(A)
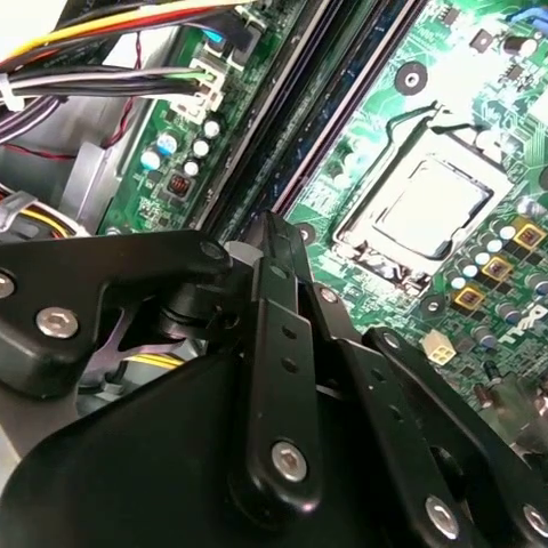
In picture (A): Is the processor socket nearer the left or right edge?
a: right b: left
a
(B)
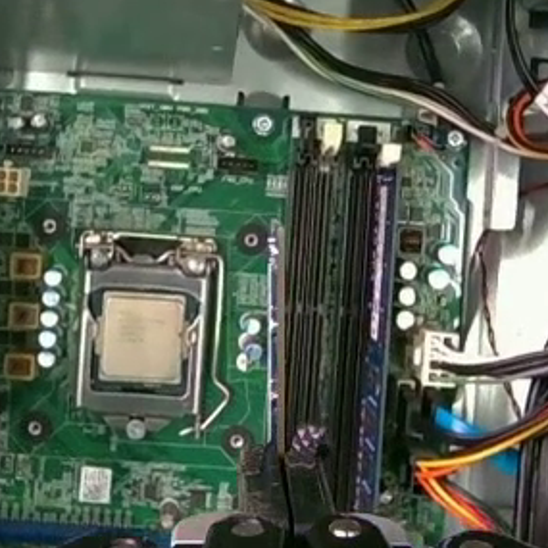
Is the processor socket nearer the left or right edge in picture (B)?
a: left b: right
a
